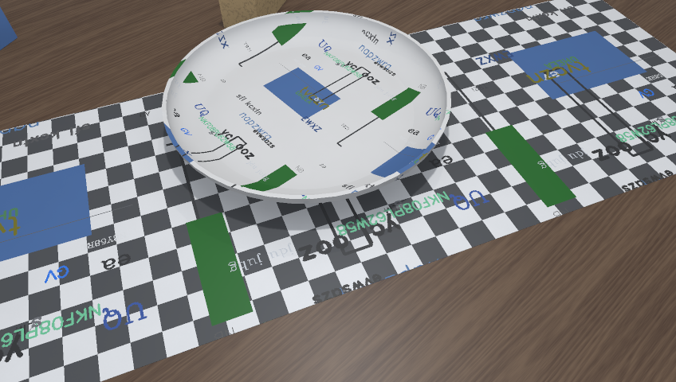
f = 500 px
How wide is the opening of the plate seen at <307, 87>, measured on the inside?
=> About 205mm.
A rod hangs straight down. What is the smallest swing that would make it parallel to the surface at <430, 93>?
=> About 53°.
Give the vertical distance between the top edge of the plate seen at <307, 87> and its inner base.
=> About 20mm.
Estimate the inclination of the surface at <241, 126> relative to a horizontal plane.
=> About 0°.
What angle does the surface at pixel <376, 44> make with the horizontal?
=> About 34°.
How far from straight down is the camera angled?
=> About 39°.
